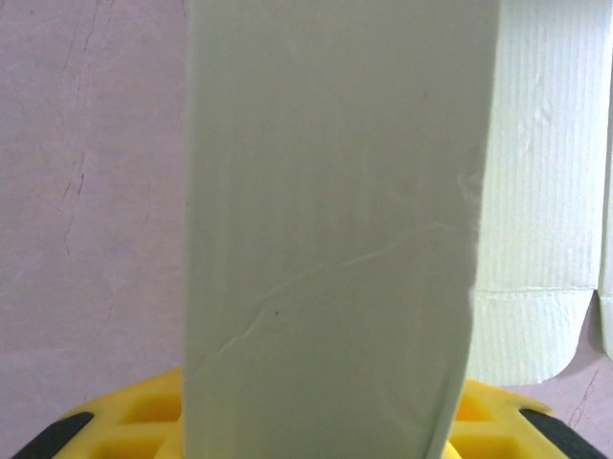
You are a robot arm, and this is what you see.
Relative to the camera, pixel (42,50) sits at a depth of 13.8 cm.
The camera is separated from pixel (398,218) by 5.1 cm.
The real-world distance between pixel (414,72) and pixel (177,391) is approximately 6.5 cm.
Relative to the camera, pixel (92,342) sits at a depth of 15.2 cm.
